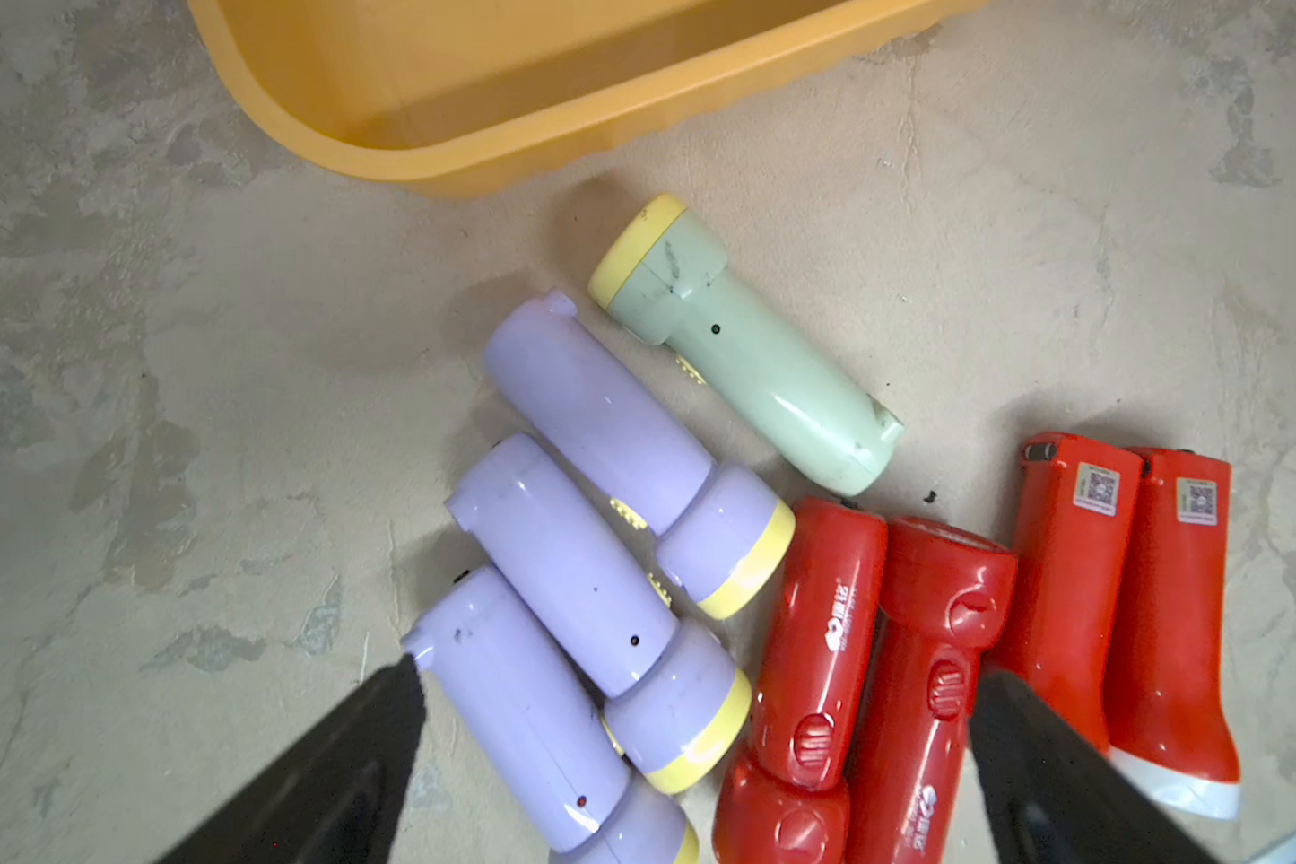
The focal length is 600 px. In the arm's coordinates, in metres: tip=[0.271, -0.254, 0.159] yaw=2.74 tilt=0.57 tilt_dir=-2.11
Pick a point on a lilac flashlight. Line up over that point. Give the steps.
Lilac flashlight: at (714, 512)
Spot straight below the gripper: (677, 562)
Offset right in the image ≈ 0.012 m
Offset up in the image ≈ 0.015 m
Image right, in the arm's axes = (cos(yaw), sin(yaw)) = (cos(2.74), sin(2.74)) = (-0.920, 0.391)
Image up, in the arm's axes = (-sin(yaw), cos(yaw)) = (-0.391, -0.920)
Move = offset right × image right + offset up × image up = 0.012 × (-0.920, 0.391) + 0.015 × (-0.391, -0.920) = (-0.017, -0.009) m
Goal = tip + move = (0.271, -0.254) + (-0.017, -0.009) = (0.254, -0.263) m
Distance to move = √((-0.017)² + (-0.009)²) = 0.019 m
Lined up already (within 0.02 m)? 0.019 < 0.02, so yes
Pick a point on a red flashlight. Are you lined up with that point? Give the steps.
Red flashlight: at (947, 569)
Spot straight below the gripper: (677, 562)
Offset right in the image ≈ 0.091 m
Offset up in the image ≈ -0.004 m
Image right, in the arm's axes = (cos(yaw), sin(yaw)) = (cos(2.74), sin(2.74)) = (-0.920, 0.391)
Image up, in the arm's axes = (-sin(yaw), cos(yaw)) = (-0.391, -0.920)
Move = offset right × image right + offset up × image up = 0.091 × (-0.920, 0.391) + (-0.004) × (-0.391, -0.920) = (-0.082, 0.039) m
Goal = tip + move = (0.271, -0.254) + (-0.082, 0.039) = (0.189, -0.215) m
Distance to move = √((-0.082)² + 0.039²) = 0.091 m
Lined up (within 0.02 m)? 0.091 ≥ 0.02, so no
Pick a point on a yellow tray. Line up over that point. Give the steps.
Yellow tray: at (463, 12)
Spot straight below the gripper: (677, 562)
Offset right in the image ≈ -0.082 m
Offset up in the image ≈ 0.192 m
Image right, in the arm's axes = (cos(yaw), sin(yaw)) = (cos(2.74), sin(2.74)) = (-0.920, 0.391)
Image up, in the arm's axes = (-sin(yaw), cos(yaw)) = (-0.391, -0.920)
Move = offset right × image right + offset up × image up = -0.082 × (-0.920, 0.391) + 0.192 × (-0.391, -0.920) = (0.000, -0.209) m
Goal = tip + move = (0.271, -0.254) + (0.000, -0.209) = (0.271, -0.463) m
Distance to move = √(0.000² + (-0.209)²) = 0.209 m
Lined up already (within 0.02 m)? 0.209 ≥ 0.02, so no
